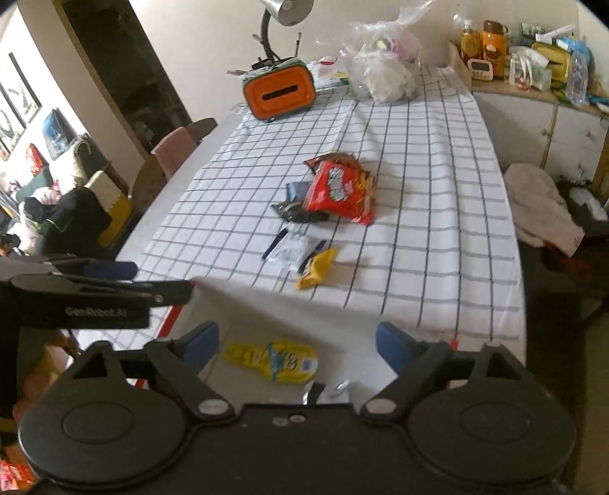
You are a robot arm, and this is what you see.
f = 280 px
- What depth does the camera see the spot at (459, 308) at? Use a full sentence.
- The picture puts the spot at (459, 308) at a depth of 29.3 centimeters.
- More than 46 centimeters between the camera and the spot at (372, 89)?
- Yes
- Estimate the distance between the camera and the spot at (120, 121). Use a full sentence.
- The spot at (120, 121) lies at roughly 178.3 centimeters from the camera.
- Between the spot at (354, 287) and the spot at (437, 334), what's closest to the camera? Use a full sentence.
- When the spot at (354, 287) and the spot at (437, 334) are compared by distance to the camera, the closer is the spot at (437, 334).
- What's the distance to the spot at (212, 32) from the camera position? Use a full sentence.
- Measured from the camera, the spot at (212, 32) is 85.0 centimeters away.
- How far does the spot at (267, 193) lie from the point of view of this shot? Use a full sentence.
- Looking through the camera, the spot at (267, 193) is about 52.8 centimeters away.
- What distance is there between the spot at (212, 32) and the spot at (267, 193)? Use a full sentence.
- The real-world distance between the spot at (212, 32) and the spot at (267, 193) is approximately 92.5 centimeters.
